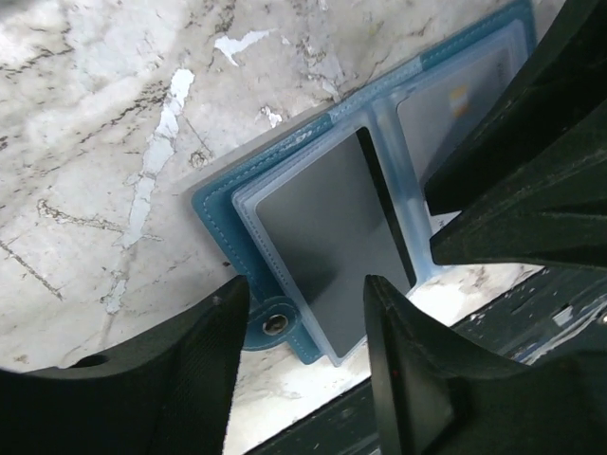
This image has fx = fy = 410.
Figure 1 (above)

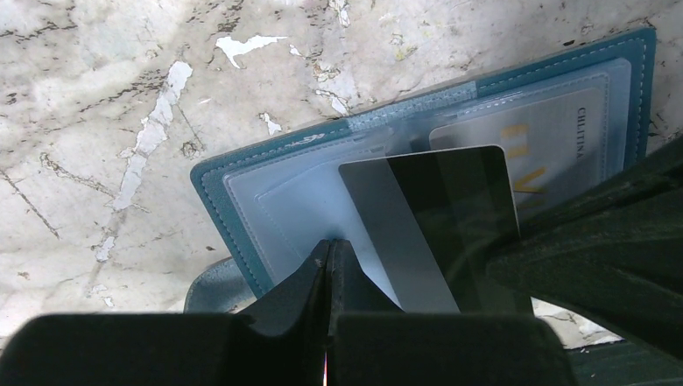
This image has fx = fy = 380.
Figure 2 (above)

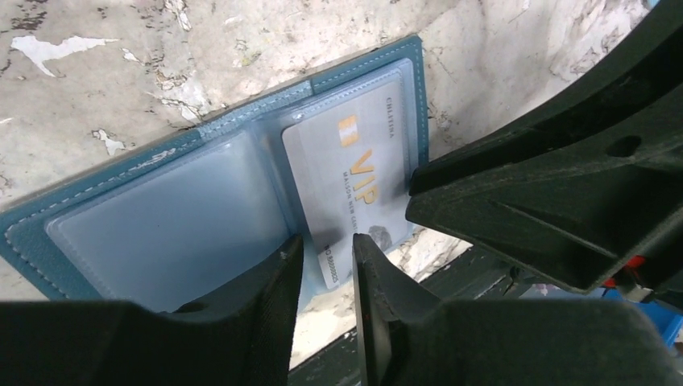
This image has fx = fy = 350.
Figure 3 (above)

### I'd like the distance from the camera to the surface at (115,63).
9.4 centimeters

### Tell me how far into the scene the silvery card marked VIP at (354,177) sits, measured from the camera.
15.0 centimeters

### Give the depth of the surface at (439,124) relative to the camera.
18.6 centimeters

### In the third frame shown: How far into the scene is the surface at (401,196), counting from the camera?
17.6 centimeters

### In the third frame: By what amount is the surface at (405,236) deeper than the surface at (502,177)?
5.8 centimeters

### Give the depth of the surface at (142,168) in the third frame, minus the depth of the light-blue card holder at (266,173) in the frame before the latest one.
-2.8 centimeters

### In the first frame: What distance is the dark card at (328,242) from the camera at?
16.2 centimeters

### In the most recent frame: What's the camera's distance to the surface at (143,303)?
12.2 centimeters

